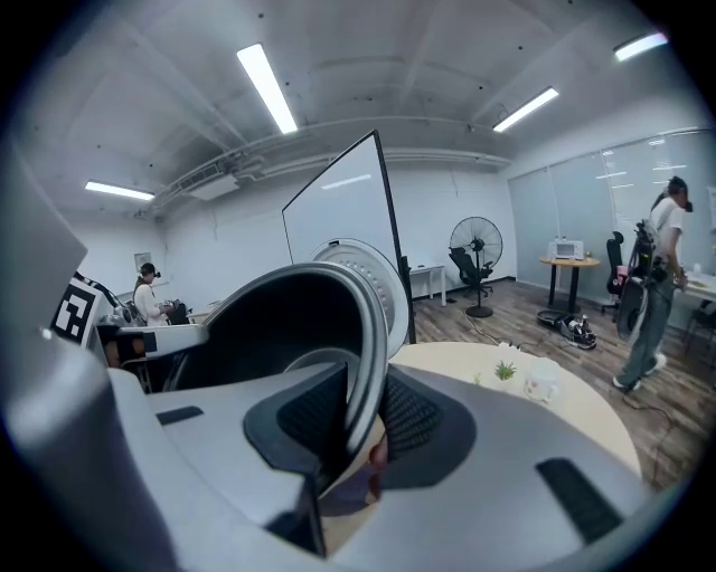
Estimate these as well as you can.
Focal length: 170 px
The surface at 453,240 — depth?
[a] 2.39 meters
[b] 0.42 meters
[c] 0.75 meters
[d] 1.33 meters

a

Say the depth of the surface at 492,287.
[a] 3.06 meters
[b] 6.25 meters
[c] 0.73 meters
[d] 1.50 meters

a

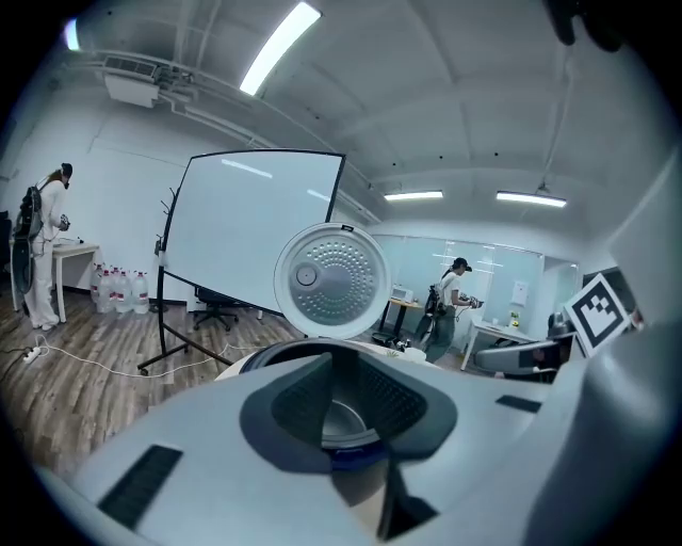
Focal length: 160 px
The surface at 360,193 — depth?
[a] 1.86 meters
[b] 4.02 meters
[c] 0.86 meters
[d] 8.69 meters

b

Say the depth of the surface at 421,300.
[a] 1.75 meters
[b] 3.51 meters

b

